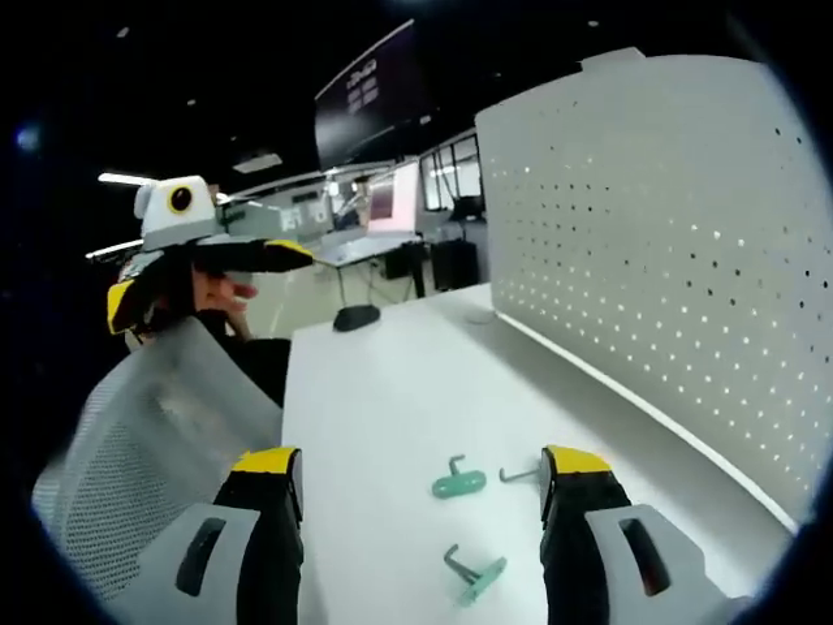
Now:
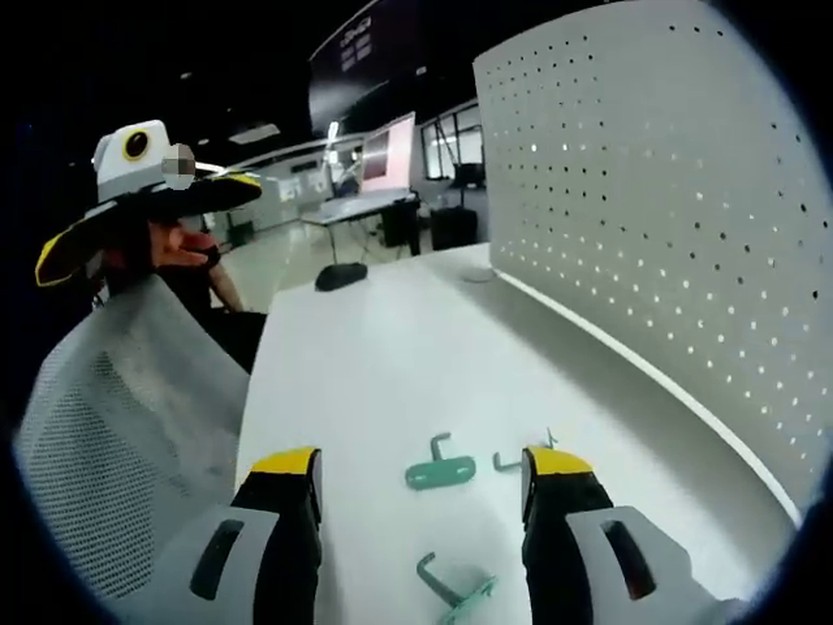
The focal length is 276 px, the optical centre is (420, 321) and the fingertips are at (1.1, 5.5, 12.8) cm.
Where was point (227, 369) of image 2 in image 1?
[259, 403]
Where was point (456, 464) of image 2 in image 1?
[470, 477]
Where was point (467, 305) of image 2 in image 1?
[473, 345]
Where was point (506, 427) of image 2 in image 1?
[510, 448]
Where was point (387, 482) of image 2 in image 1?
[415, 493]
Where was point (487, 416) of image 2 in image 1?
[493, 440]
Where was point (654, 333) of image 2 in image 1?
[650, 375]
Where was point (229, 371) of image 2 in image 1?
[262, 405]
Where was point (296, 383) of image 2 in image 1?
[327, 416]
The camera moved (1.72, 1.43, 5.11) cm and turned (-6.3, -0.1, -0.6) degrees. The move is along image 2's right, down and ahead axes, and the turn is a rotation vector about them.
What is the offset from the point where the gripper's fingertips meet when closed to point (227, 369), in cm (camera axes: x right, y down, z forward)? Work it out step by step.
Match in image 1: (259, 403)
Lens distortion: too large to triangulate
Estimated depth ~ 25.5 cm
Right of the camera ~ -22.1 cm
Down from the camera ~ 5.4 cm
Offset = (right, down, depth) - fingertips = (-22.1, 5.4, 25.5) - (1.1, 5.5, 12.8) = (-23.2, -0.1, 12.7) cm
Is that point where the fingertips would close? no
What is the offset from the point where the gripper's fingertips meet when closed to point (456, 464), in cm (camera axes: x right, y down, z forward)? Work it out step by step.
Match in image 1: (470, 477)
Lens distortion: too large to triangulate
Estimated depth ~ 15.2 cm
Right of the camera ~ 2.2 cm
Down from the camera ~ 8.7 cm
Offset = (right, down, depth) - fingertips = (2.2, 8.7, 15.2) - (1.1, 5.5, 12.8) = (1.1, 3.2, 2.4) cm
Is that point where the fingertips would close? no
